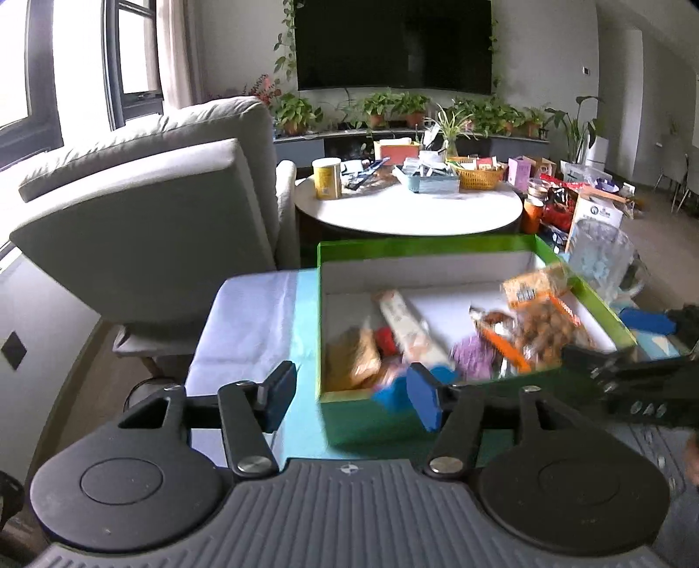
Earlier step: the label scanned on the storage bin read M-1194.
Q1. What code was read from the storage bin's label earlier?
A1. The storage bin's label read M-1194.

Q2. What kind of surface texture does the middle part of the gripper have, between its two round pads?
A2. Parallel ridges

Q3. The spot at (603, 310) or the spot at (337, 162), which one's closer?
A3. The spot at (603, 310).

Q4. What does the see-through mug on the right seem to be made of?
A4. Clear glass or plastic

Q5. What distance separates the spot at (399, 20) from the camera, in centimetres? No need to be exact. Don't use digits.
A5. One hundred seventy-seven centimetres.

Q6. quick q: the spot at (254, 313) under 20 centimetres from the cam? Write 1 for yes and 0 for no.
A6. 0

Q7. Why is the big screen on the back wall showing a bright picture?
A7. It isn't showing a picture; the screen is dark.

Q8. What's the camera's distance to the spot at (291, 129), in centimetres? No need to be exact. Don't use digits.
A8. Two hundred nine centimetres.

